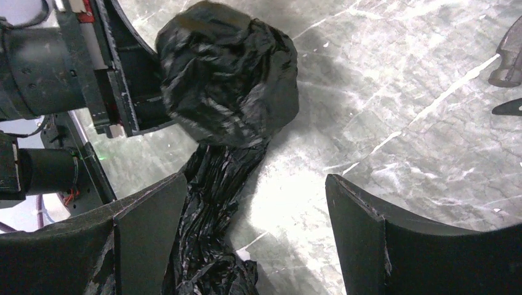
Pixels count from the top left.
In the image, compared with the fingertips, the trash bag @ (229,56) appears higher.
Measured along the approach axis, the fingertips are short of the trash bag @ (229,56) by 6.7 centimetres.
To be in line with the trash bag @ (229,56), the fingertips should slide 1.7 centimetres to the left.
